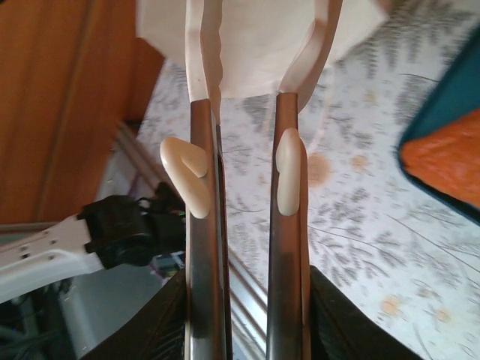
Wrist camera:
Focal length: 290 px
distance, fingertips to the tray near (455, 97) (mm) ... 251
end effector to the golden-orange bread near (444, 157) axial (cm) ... 13.2
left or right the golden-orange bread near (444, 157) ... right
